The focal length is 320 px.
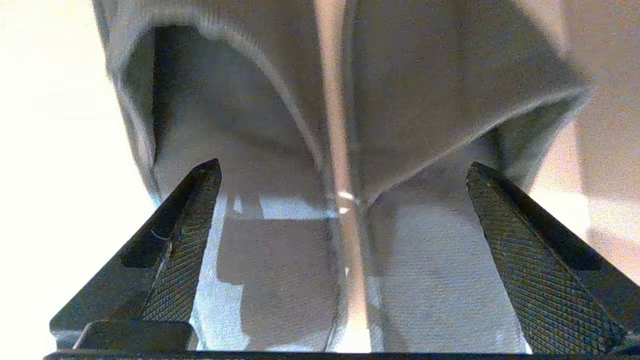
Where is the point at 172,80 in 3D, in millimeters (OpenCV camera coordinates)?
(-69, -47, 150)

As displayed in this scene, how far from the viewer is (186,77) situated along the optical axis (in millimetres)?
150

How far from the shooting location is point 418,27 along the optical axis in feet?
0.56

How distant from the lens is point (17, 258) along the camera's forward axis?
196 millimetres

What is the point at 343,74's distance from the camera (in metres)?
0.18

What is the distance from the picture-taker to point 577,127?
193 mm

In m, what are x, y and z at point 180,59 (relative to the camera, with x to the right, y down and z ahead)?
(-0.065, -0.056, 0.148)

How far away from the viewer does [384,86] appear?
0.17 meters

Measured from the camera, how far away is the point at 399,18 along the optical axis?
0.566 feet

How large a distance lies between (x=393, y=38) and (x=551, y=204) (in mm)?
136

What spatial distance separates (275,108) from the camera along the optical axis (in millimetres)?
157

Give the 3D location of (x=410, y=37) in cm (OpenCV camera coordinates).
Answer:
(4.8, -7.6, 17.1)

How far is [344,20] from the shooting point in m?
0.18
